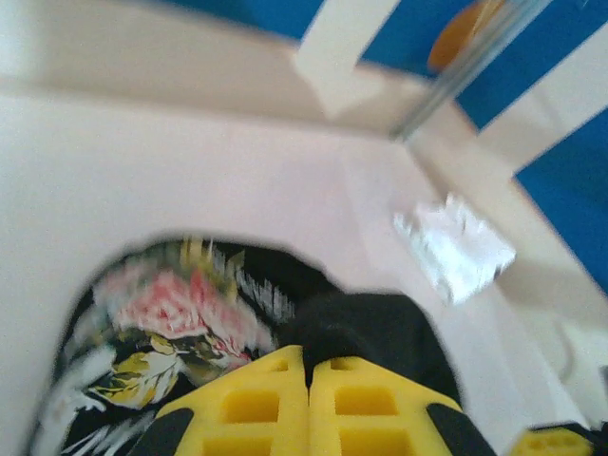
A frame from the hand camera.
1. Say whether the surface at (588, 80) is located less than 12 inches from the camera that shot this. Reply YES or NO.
NO.
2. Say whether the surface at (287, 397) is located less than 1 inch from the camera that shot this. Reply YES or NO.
NO.
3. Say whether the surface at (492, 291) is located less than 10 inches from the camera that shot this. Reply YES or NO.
NO.
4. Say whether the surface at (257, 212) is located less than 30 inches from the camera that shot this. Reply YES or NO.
YES.
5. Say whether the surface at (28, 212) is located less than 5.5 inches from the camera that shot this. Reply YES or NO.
NO.
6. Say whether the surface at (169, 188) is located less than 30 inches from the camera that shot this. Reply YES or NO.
YES.
